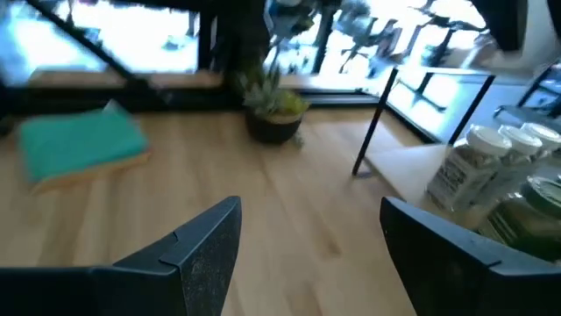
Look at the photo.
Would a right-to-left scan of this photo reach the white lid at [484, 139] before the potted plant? yes
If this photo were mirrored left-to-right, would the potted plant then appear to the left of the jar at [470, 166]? no
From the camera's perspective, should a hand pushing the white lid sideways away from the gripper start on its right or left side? left
